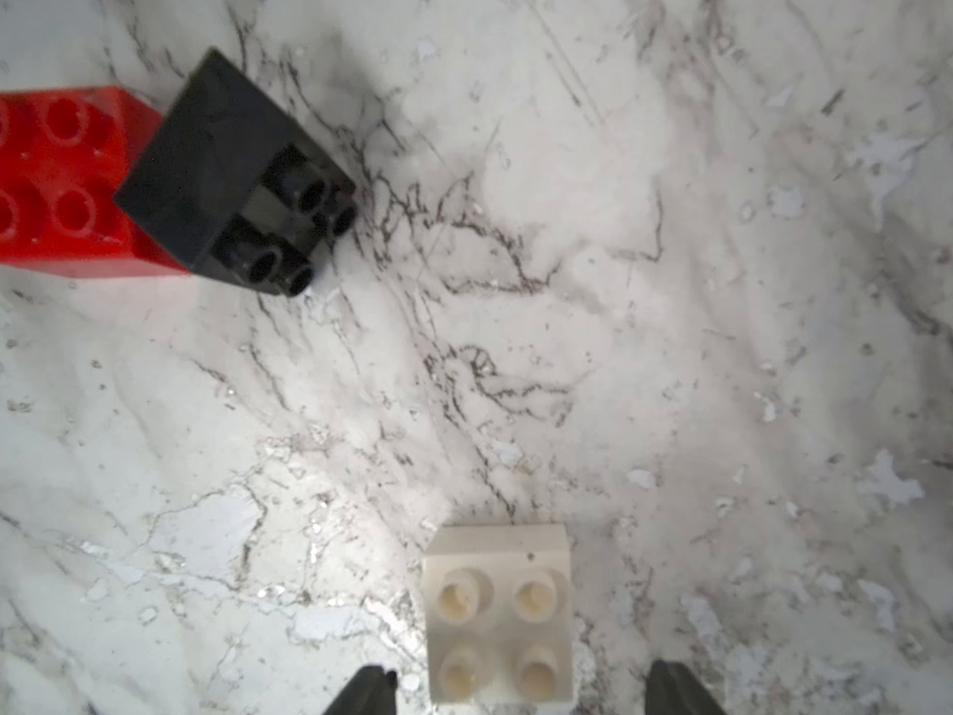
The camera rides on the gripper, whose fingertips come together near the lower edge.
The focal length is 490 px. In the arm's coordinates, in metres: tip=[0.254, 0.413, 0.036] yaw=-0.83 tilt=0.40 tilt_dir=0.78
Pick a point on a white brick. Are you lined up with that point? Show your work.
White brick: pixel (497, 614)
Going straight down, the gripper lands at: (513, 637)
Gap right in the picture ≈ -0.004 m
Gap up in the picture ≈ 0.005 m
Picture right, in the arm's axes = (cos(yaw), sin(yaw)) = (cos(-0.83), sin(-0.83)) = (0.675, -0.738)
Picture up, in the arm's axes = (-sin(yaw), cos(yaw)) = (0.738, 0.675)
Move = gap right × picture right + gap up × picture up = -0.004 × (0.675, -0.738) + 0.005 × (0.738, 0.675) = (0.001, 0.006) m
New position = tip + move = (0.254, 0.413) + (0.001, 0.006) = (0.255, 0.419) m
Length of the move = √(0.001² + 0.006²) = 0.006 m
Lined up (within 0.02 m)? 0.006 < 0.02, so yes
